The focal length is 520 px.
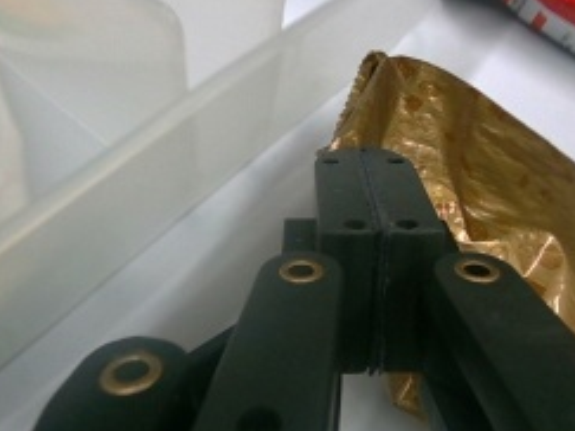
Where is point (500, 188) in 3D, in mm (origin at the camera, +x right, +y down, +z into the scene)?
(55, -7, 130)

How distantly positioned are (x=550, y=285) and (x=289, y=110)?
8.1 centimetres

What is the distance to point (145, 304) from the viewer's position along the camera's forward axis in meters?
0.128

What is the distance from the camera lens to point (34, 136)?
0.147 meters

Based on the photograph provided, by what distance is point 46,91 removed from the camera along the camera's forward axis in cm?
15.3

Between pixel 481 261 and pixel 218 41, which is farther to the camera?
pixel 218 41

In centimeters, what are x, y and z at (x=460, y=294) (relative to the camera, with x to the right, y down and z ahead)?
(2.4, 1.1, 7.1)

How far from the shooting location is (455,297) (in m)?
0.070

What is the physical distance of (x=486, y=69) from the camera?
0.651 ft

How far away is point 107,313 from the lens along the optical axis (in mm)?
125

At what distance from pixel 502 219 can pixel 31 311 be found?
4.18 inches

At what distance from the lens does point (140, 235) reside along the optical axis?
0.124 metres

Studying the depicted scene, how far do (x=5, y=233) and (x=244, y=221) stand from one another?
0.072 m

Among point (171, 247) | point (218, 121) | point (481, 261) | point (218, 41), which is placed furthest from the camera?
point (218, 41)

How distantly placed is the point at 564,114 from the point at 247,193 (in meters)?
0.130

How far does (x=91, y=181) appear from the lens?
0.282 ft

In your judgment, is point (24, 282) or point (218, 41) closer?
point (24, 282)

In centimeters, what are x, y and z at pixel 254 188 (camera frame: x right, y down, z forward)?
(-0.9, -0.8, 15.1)

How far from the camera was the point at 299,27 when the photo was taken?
0.111 metres

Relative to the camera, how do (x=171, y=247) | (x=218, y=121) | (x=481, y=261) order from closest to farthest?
(x=481, y=261) < (x=218, y=121) < (x=171, y=247)

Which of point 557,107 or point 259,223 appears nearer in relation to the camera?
point 259,223

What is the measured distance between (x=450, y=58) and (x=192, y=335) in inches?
5.72

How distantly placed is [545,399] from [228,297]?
0.090 m
